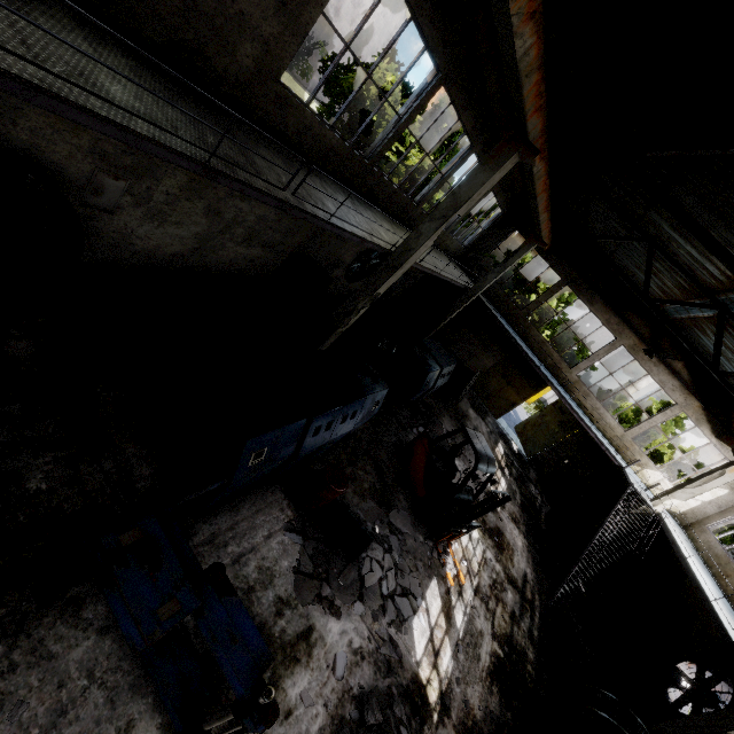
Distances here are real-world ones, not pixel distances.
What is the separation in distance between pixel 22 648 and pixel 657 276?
1930cm

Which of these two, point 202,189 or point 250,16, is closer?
point 250,16

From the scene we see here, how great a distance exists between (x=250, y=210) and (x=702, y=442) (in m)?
75.6

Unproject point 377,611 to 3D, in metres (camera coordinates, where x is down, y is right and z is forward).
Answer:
(4.83, 0.22, 7.24)

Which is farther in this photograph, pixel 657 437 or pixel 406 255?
pixel 657 437

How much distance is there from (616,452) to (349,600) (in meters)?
17.8

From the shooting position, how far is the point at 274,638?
18.4 ft

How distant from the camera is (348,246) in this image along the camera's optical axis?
13117mm

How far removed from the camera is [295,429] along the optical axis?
252 inches

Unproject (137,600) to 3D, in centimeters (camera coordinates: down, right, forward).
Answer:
(211, -208, 332)

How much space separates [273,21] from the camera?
5.93 metres

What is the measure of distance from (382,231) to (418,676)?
10358mm

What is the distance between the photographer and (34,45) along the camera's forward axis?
3.37m

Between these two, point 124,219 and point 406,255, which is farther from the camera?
point 406,255

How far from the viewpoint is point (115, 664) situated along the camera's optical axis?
4207mm

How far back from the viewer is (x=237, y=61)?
20.0 ft

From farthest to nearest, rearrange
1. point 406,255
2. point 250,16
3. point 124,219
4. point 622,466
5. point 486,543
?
point 622,466, point 486,543, point 406,255, point 124,219, point 250,16

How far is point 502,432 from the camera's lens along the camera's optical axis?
21.4 metres

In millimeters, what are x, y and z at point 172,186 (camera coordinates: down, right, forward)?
(-3568, -3840, 7250)

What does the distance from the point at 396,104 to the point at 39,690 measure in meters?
22.0

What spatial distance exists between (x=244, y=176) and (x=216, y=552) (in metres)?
5.68

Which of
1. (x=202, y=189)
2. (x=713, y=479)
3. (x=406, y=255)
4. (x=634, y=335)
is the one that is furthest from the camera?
(x=634, y=335)

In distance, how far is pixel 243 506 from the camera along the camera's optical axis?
6609mm
